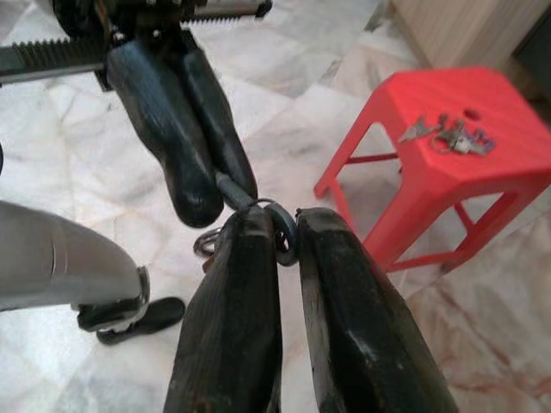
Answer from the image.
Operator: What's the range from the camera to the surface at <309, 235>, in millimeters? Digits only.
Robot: 81
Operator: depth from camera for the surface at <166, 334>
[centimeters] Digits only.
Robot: 78.9
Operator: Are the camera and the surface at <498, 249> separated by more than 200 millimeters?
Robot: Yes.
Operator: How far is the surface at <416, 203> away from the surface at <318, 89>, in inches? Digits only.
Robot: 30.5
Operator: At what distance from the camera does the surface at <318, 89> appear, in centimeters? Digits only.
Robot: 126.0
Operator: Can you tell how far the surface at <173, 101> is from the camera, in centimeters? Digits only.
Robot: 12.6
